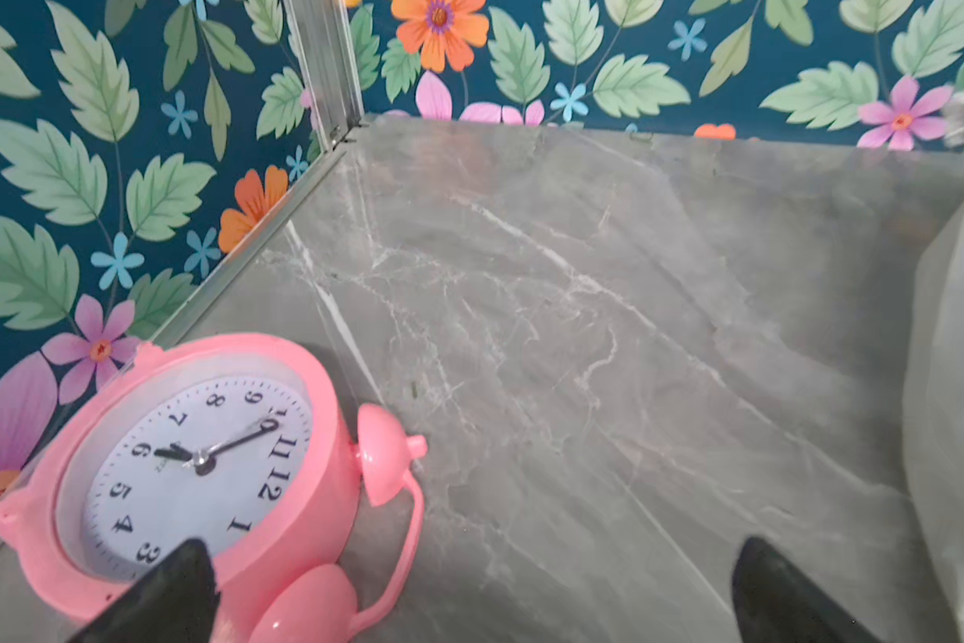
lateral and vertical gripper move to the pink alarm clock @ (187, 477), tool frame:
left 10.9 centimetres and down 6.4 centimetres
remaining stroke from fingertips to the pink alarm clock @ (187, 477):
7.8 centimetres
